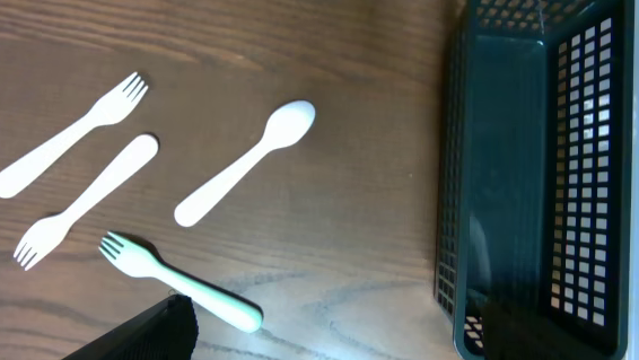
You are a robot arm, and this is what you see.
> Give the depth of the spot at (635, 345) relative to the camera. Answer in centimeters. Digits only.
25.4
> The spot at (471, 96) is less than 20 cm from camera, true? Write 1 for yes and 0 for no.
0
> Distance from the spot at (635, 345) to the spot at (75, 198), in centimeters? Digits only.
46.7
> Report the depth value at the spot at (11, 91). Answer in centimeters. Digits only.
33.7
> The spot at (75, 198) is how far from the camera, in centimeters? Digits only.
33.3
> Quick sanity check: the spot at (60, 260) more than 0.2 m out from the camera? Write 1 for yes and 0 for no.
1
